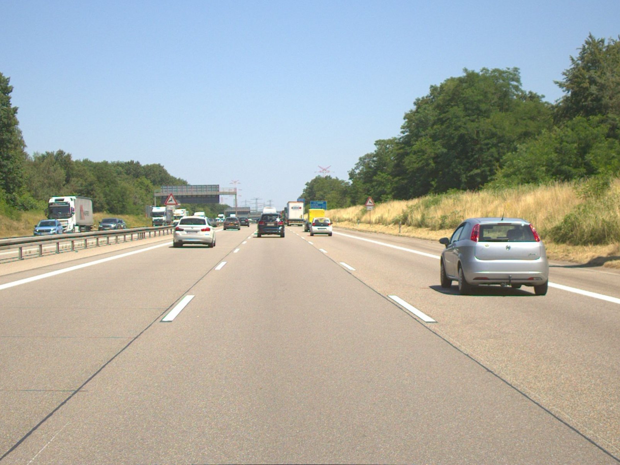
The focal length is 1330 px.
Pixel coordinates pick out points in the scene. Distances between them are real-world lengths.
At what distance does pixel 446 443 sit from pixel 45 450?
105 inches

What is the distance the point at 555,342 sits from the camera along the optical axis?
1603 centimetres

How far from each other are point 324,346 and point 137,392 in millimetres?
4343

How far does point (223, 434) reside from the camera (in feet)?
30.3

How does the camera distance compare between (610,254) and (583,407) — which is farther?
(610,254)

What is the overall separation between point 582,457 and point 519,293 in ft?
56.7

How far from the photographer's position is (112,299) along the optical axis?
22924mm

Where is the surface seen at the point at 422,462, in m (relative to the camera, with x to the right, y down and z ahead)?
(0.69, 1.41, 8.19)

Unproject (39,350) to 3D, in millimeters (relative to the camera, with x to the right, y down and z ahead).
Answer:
(-2976, 1294, 14570)

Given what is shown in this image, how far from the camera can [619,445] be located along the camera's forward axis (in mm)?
8947

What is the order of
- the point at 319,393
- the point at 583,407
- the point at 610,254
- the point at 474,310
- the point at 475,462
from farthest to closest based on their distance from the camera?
the point at 610,254 → the point at 474,310 → the point at 319,393 → the point at 583,407 → the point at 475,462

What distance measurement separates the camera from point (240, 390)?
11446 millimetres

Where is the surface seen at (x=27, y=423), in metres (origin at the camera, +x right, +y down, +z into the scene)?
(-2.06, 1.39, 9.65)

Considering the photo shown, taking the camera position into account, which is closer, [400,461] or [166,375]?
[400,461]

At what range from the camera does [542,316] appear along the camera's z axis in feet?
65.0

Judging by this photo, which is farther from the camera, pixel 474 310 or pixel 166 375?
pixel 474 310

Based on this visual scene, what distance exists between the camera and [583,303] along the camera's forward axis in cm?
2294

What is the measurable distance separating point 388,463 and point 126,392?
3679 millimetres

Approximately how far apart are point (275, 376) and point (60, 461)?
14.8 feet

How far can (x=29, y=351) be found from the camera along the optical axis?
1454 cm

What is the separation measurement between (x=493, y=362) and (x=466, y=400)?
9.76ft

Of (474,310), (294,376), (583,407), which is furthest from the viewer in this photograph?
(474,310)

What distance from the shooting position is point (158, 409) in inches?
406
